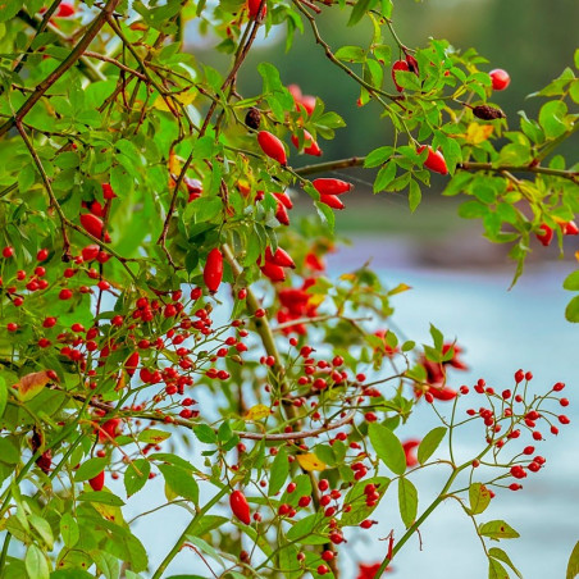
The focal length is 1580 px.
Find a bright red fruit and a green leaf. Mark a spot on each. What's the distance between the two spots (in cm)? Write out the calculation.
Bright red fruit: pixel (213, 270), depth ≈ 74.5 cm
Green leaf: pixel (387, 447), depth ≈ 78.1 cm
Difference across the image ≈ 12.1 cm
Depth difference = 78.1 - 74.5 = 3.6 cm
Distance = √(difference across the image² + depth difference²) = √(12.1² + 3.6²) = 12.6 cm
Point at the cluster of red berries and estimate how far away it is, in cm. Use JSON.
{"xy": [516, 420], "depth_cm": 78.6}
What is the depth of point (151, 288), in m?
0.763
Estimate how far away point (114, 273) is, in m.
0.938
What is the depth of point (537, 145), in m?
0.985
